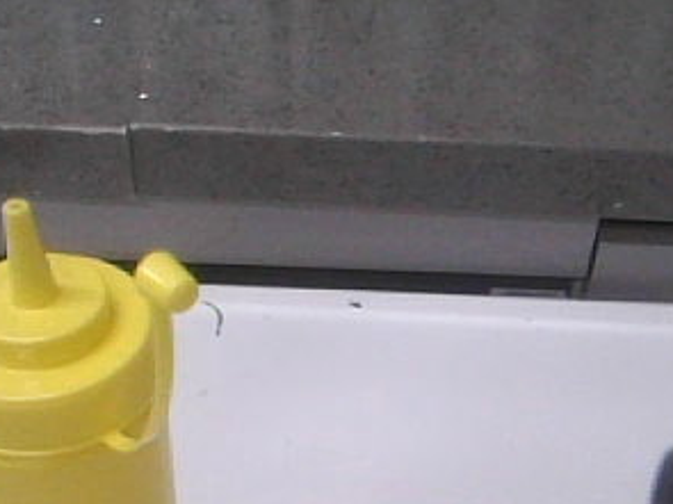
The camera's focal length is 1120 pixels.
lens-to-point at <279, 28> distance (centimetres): 59
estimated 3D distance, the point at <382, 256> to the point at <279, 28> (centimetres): 13
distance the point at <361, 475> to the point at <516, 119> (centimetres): 18
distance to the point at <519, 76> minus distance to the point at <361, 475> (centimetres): 9
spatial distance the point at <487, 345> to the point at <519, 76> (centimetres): 13
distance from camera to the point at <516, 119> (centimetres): 53
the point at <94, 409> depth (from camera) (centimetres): 28
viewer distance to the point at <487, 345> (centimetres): 54
